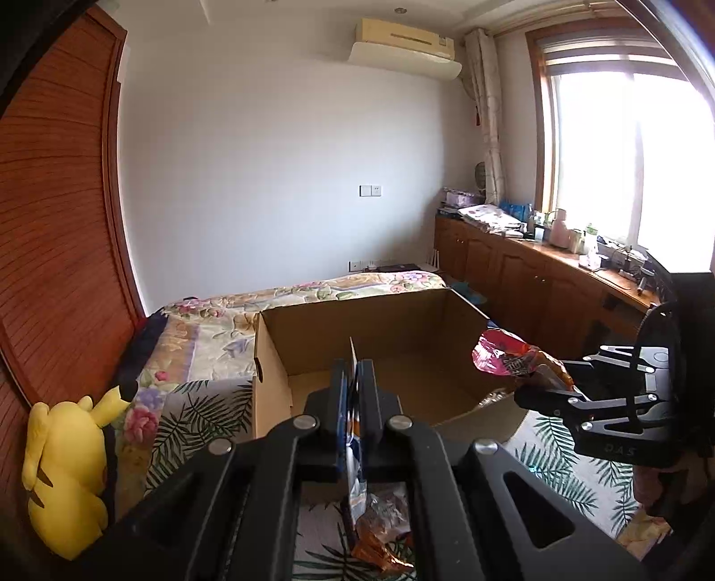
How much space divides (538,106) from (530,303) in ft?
4.50

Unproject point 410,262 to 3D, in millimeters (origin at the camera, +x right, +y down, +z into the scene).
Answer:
(464, -296, 2307)

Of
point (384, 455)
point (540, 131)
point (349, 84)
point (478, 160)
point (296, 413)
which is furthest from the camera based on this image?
point (478, 160)

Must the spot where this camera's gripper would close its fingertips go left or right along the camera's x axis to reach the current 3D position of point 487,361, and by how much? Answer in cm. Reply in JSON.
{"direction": "right", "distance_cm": 9.3}

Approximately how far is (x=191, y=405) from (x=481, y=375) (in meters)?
0.44

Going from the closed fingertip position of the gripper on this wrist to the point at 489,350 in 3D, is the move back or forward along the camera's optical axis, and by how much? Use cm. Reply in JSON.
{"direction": "forward", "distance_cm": 6.0}

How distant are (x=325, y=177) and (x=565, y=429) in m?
1.93

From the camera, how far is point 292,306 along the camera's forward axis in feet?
1.22

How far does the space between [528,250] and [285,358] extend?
4.734 ft

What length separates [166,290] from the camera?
1.78 m

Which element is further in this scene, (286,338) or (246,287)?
(246,287)

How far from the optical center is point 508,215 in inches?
64.84

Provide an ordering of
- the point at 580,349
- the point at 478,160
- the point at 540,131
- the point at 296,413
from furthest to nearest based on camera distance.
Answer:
the point at 478,160
the point at 540,131
the point at 580,349
the point at 296,413

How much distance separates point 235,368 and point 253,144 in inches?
59.82

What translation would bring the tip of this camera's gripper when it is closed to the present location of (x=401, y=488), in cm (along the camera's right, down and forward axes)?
(5.0, 17.6, 11.7)

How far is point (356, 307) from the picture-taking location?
0.40 metres

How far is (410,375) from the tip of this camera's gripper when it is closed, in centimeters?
31.7

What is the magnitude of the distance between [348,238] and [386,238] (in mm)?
313

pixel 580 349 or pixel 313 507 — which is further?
pixel 580 349

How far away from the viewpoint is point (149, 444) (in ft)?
1.42

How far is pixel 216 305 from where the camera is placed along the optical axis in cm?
114.9

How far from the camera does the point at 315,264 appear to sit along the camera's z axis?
81.79 inches

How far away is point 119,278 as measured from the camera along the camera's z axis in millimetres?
788

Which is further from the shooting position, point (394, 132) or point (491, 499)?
point (394, 132)

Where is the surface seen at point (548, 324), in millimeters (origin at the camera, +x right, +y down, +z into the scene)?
(1050, 147, 1224)

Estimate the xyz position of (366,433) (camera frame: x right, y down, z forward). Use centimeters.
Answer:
(0.3, 4.1, 7.6)

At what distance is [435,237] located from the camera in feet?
7.30
